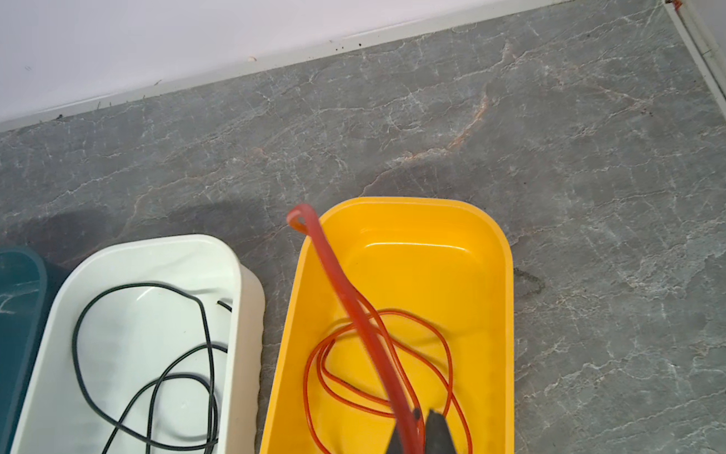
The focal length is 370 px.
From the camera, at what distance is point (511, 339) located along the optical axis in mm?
240

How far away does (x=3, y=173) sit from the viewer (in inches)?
20.58

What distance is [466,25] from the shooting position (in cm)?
42.8

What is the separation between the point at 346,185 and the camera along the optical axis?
1.285ft

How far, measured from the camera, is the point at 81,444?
34.7 cm

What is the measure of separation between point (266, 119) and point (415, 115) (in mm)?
173

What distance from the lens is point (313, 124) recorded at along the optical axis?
0.431m

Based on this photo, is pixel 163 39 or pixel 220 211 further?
pixel 163 39

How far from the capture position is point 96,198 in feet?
1.546

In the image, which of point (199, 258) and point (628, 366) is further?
point (199, 258)

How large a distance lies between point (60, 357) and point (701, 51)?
2.297 feet

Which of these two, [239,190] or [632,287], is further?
[239,190]

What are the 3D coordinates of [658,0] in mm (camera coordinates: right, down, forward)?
(333, -239, 372)

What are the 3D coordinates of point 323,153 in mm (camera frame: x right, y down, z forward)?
(-39, -75, 414)

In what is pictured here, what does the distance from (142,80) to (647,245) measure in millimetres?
616

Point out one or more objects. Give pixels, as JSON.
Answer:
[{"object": "red cable", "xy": [341, 283]}]

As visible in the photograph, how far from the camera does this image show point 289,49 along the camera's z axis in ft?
1.619

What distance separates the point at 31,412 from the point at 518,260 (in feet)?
1.304
